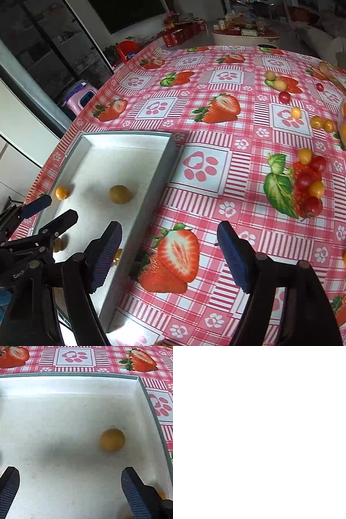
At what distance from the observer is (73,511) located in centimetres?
15.5

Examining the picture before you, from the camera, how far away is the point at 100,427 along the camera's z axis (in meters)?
0.21

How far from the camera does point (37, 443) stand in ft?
0.63

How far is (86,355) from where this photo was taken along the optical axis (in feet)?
1.01

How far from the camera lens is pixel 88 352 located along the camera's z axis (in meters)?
0.32

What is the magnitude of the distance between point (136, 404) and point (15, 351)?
25.6cm

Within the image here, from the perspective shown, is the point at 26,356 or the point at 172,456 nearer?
the point at 172,456

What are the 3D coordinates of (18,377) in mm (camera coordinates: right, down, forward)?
(-91, -75, 212)

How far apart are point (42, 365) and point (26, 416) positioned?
0.389ft

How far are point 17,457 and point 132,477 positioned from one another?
13.2cm

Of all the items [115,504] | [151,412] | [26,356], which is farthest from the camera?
[26,356]

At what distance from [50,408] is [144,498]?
174 mm

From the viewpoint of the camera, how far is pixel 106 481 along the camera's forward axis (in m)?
0.17

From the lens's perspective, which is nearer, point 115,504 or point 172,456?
point 115,504

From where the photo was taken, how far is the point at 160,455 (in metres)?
0.17

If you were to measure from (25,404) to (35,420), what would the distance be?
3.4 centimetres

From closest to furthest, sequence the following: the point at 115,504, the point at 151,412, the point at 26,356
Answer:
the point at 115,504 < the point at 151,412 < the point at 26,356

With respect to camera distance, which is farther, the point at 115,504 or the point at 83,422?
the point at 83,422

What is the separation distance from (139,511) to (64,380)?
19.1cm

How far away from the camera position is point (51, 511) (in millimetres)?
153

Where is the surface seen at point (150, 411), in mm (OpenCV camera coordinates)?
(77, -24, 195)

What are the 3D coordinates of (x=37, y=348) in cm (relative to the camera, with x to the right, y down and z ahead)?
(-10.1, -17.6, 31.9)

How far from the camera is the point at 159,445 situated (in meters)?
0.18
